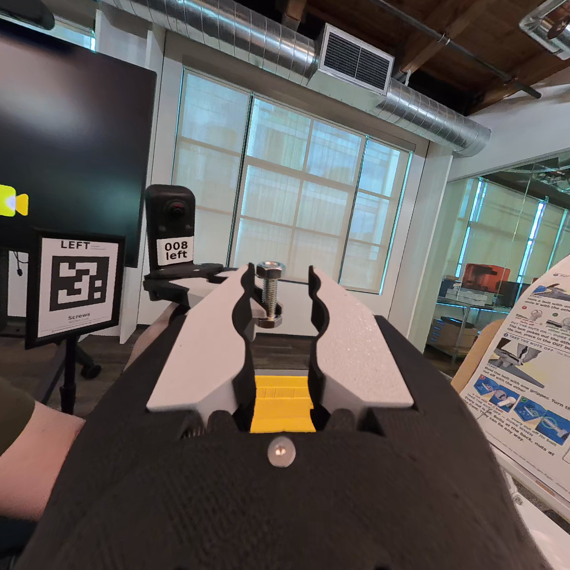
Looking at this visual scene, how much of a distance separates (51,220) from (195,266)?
1.396 m

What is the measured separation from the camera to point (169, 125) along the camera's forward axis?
2.451 meters

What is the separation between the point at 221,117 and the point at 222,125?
0.086 m

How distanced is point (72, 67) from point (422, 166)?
12.300 ft

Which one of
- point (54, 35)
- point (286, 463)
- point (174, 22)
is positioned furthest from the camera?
point (54, 35)

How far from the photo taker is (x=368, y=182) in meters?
3.281

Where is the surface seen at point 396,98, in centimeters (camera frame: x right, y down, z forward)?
(107.7, -179.5, 230.5)

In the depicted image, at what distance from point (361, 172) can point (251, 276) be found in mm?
3603

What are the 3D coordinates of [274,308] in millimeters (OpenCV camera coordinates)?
(-7, 16, 160)

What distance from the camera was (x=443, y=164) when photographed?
10.057ft

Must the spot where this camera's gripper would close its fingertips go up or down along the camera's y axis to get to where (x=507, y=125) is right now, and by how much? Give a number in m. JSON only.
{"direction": "up", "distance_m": 1.680}

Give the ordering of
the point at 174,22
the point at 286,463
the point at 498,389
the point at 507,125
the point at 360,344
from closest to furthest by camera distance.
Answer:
1. the point at 286,463
2. the point at 360,344
3. the point at 498,389
4. the point at 174,22
5. the point at 507,125

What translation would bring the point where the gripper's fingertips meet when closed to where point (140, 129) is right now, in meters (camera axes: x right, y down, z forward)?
(-0.712, -0.753, 1.029)

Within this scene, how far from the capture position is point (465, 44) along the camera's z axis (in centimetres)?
236.7

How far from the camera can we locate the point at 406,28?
2306 millimetres

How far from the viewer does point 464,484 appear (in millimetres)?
48

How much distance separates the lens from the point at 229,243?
2.900 metres

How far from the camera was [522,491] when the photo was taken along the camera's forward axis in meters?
1.223

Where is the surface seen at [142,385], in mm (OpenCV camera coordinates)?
(-40, 28, 67)

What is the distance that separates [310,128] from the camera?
2934 mm

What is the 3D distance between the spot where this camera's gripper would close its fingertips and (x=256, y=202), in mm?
2956

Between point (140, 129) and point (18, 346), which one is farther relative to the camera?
point (18, 346)

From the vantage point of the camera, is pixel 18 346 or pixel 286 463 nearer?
pixel 286 463

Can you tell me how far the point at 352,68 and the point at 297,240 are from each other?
67.82 inches

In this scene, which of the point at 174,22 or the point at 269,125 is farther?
the point at 269,125

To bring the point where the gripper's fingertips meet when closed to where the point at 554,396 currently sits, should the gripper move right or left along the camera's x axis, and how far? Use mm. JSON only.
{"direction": "right", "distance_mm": 402}

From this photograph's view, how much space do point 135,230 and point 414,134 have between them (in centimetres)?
367.2
